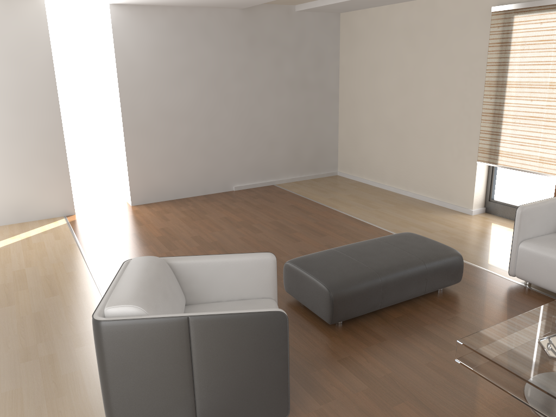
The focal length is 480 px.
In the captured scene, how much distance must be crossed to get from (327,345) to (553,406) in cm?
133

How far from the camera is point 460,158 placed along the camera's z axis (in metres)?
5.80

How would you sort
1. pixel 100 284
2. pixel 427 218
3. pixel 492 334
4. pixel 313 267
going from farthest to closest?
pixel 427 218, pixel 100 284, pixel 313 267, pixel 492 334

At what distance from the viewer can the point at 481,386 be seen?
8.88 feet

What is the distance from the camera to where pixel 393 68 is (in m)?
6.53

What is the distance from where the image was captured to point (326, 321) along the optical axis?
3314mm

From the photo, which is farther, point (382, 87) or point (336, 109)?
point (336, 109)

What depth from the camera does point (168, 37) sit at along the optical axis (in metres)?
6.16

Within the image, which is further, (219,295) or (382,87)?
(382,87)

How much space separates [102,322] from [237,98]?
16.7ft

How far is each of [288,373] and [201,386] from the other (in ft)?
1.39

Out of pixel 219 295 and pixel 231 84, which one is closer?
pixel 219 295

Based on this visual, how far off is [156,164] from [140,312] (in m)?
4.47

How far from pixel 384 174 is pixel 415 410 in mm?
4816

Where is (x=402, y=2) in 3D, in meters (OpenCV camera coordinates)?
(1.60, -2.65, 6.19)

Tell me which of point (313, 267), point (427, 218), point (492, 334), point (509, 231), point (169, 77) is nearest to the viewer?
point (492, 334)

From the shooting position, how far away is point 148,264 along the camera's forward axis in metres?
2.69

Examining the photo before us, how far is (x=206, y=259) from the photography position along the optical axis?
9.49 ft

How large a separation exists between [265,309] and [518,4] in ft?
14.3

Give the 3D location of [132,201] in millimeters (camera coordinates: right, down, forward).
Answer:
(-1948, -91, 6434)

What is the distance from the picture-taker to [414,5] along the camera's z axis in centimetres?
605

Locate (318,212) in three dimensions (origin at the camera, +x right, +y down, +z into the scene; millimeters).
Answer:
(510, 51, 5986)

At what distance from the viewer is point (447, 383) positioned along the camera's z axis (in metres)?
2.74
